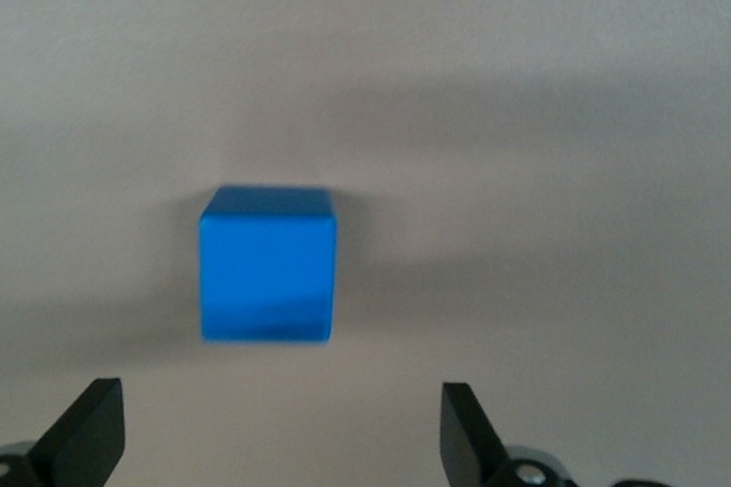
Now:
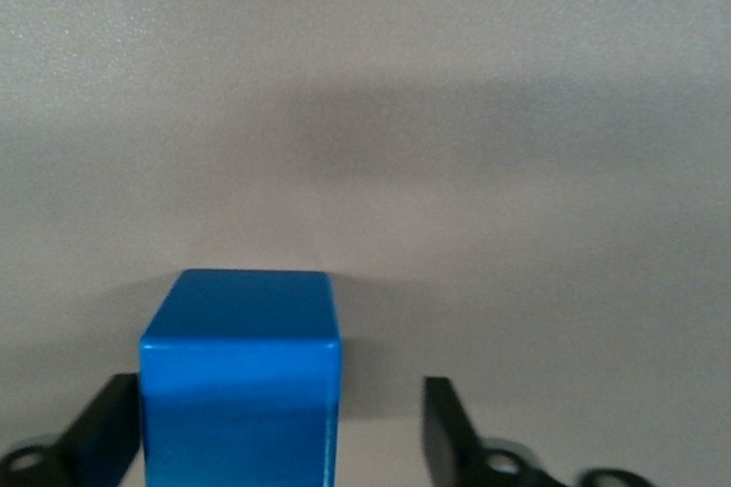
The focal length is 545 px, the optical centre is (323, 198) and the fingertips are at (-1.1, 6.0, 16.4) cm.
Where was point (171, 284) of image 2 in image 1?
[211, 194]
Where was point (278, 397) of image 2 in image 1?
[294, 258]
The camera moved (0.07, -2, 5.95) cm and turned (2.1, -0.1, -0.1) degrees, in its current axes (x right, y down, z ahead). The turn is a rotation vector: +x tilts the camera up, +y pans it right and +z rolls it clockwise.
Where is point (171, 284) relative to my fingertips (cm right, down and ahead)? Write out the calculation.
Match in image 1: (211, 194)
Lens distortion: small
Corrected for the turn = (211, 194) rotated by (-2.1, 0.1, 0.1) degrees = (212, 214)
Disparity in y = 214 - 284 = -70 px
Pixels from centre = 214 - 198 = 16 px
Depth = (focal length × move down - pixels from centre × move ahead) / disparity = (545 × (-2) - 16 × 5.95) / (-70) = (-1090 - 95.2) / (-70) = -1185.2 / (-70) = 16.9 cm
Right of the camera = (x - centre x) × depth / focal length = (171 - 323) × 16.9 / 545 = -4.7 cm
Down from the camera = (y - centre y) × depth / focal length = (284 - 198) × 16.9 / 545 = 2.7 cm
From the fingertips = (right, down, depth) - fingertips = (-4.7, 2.7, 16.9) - (-1.1, 6.0, 16.4) = (-3.6, -3.3, 0.5) cm
Between the fingers? no
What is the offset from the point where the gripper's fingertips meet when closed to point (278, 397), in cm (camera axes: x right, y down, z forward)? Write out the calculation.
Match in image 1: (294, 258)
Lens distortion: small
Corrected for the turn = (294, 258) rotated by (-2.1, 0.1, 0.1) degrees = (295, 278)
Disparity in y = 278 - 397 = -119 px
Pixels from centre = 278 - 198 = 80 px
Depth = (focal length × move down - pixels from centre × move ahead) / disparity = (545 × (-2) - 80 × 5.95) / (-119) = (-1090 - 476) / (-119) = -1566 / (-119) = 13.2 cm
Right of the camera = (x - centre x) × depth / focal length = (278 - 323) × 13.2 / 545 = -1.1 cm
Down from the camera = (y - centre y) × depth / focal length = (397 - 198) × 13.2 / 545 = 4.8 cm
From the fingertips = (right, down, depth) - fingertips = (-1.1, 4.8, 13.2) - (-1.1, 6.0, 16.4) = (0.0, -1.2, -3.2) cm
Between the fingers? maybe
